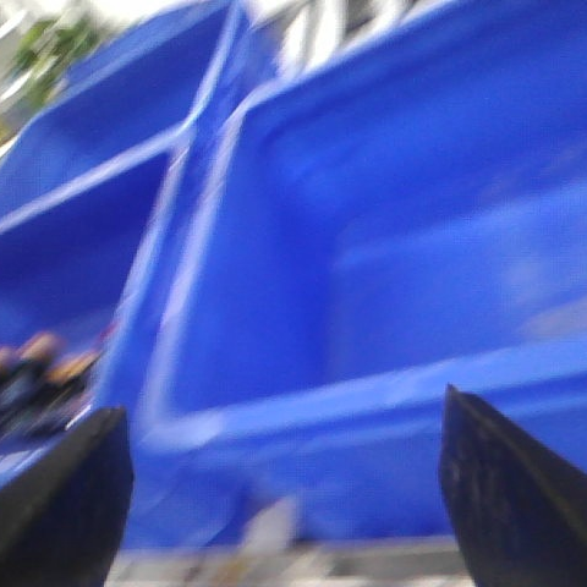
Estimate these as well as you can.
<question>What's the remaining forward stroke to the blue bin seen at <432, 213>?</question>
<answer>42.2 centimetres.</answer>
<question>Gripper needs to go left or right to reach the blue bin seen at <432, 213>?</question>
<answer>Right.</answer>
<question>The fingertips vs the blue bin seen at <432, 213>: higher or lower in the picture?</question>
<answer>Lower.</answer>
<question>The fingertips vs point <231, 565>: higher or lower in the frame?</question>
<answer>Higher.</answer>
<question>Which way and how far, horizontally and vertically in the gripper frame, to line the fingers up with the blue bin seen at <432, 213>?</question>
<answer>Right by 13.5 centimetres, down by 6.1 centimetres.</answer>
